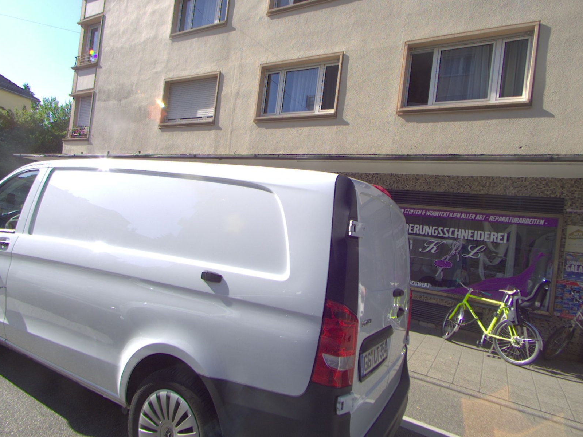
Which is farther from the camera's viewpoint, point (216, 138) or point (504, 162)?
point (216, 138)

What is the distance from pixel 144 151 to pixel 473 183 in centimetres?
948

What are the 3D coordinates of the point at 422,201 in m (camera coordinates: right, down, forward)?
(2.61, -0.31, 7.32)

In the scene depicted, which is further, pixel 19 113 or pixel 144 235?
pixel 19 113

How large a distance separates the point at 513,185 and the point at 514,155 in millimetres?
1112

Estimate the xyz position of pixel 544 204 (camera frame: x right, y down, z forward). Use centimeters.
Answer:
(437, -23, 643)

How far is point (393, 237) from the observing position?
2.01 m

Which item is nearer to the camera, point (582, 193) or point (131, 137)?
point (582, 193)

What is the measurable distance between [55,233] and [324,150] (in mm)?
6553

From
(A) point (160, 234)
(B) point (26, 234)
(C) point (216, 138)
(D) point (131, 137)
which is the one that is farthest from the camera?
(D) point (131, 137)

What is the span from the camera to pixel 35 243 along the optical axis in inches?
106

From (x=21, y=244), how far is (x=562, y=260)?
24.7 feet

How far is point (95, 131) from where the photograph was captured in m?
12.9

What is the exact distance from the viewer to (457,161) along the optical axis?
612cm

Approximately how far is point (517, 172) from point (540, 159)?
83 cm

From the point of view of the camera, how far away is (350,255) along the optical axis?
167 cm

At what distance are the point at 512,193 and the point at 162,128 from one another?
9.51 metres

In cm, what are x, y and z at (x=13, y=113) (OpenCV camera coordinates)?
(-3050, -1105, 3842)

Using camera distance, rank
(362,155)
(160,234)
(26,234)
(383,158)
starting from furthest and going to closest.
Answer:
(362,155) → (383,158) → (26,234) → (160,234)

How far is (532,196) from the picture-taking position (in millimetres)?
6486

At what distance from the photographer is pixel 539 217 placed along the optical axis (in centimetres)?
630

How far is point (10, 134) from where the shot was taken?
32.7 metres

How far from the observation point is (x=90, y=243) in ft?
8.04
